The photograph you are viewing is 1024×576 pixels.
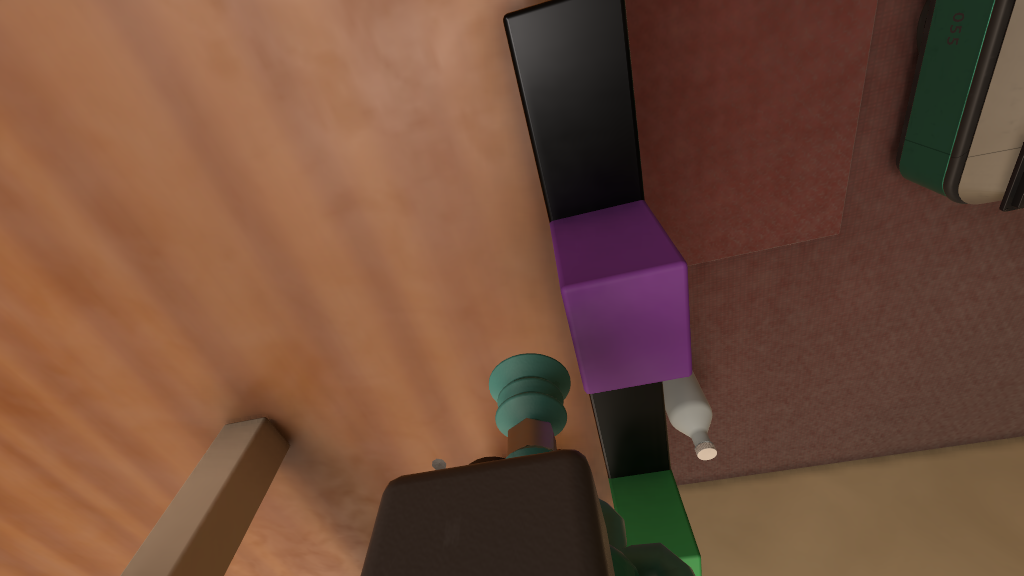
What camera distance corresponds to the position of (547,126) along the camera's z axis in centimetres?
16.1

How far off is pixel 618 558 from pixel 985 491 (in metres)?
1.899

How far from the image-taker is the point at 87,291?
0.218 m

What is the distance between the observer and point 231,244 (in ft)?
0.668

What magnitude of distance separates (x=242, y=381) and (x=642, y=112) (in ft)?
2.681

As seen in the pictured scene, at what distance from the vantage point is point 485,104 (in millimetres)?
170

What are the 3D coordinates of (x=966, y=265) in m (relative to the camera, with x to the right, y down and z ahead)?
(1.082, -0.054, 1.034)

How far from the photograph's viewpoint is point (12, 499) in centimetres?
31.8

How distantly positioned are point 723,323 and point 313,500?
1.072m

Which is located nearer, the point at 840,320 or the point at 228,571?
the point at 228,571

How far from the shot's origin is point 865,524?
4.203ft

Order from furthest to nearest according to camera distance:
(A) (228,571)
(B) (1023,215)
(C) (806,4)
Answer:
(B) (1023,215) > (C) (806,4) > (A) (228,571)

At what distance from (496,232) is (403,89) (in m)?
0.070

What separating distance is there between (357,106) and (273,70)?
32 mm

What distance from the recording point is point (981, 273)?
3.431ft

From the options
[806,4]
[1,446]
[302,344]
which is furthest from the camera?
[806,4]

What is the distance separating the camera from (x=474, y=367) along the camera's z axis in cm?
24.5

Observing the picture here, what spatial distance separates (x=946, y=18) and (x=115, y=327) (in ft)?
3.634

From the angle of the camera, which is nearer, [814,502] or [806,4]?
[806,4]

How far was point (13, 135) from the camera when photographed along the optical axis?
177 mm

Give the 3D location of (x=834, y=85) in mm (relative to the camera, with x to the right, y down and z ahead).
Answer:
(603, -379, 813)

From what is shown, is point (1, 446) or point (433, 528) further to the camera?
point (1, 446)

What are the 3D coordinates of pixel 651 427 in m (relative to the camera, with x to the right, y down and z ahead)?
(0.081, 0.081, 0.251)
